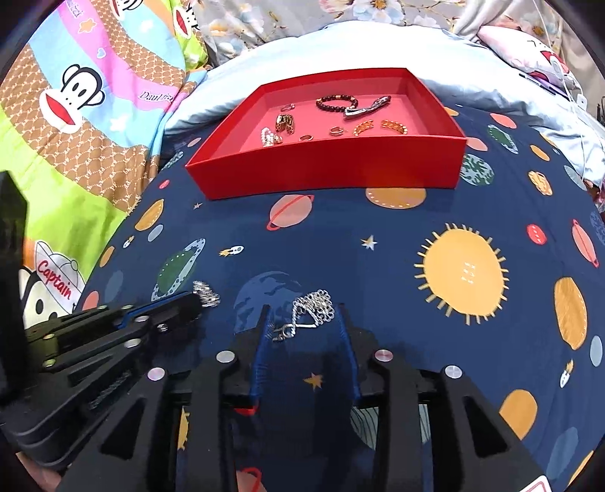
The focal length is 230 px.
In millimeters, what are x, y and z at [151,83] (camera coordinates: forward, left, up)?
(429, 441, 495)

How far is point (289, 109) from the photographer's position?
32.1 cm

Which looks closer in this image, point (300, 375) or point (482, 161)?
point (300, 375)

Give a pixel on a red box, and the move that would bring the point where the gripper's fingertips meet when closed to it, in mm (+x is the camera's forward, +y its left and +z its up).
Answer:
(325, 177), offset (54, -17, 99)

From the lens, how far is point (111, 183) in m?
0.322

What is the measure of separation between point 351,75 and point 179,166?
309mm

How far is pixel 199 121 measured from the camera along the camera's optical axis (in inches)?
15.17

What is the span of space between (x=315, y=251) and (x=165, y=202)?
0.226 m

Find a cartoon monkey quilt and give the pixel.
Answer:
(75,114)

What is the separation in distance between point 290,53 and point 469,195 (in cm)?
71.6

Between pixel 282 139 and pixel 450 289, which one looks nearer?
pixel 450 289

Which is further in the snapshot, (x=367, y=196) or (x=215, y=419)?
(x=367, y=196)

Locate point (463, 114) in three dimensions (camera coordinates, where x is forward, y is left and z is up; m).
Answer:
(0.228, -0.224, 0.196)

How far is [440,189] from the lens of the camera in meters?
0.165

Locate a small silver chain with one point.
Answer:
(206, 295)

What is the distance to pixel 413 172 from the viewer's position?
160 mm

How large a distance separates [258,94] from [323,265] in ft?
1.039

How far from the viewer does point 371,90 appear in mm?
291

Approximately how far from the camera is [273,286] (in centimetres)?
15.6

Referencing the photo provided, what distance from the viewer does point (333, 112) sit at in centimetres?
28.3

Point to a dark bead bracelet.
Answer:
(335, 102)

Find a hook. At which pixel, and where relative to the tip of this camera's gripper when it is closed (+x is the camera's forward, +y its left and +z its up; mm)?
[314, 310], offset (11, -5, 3)
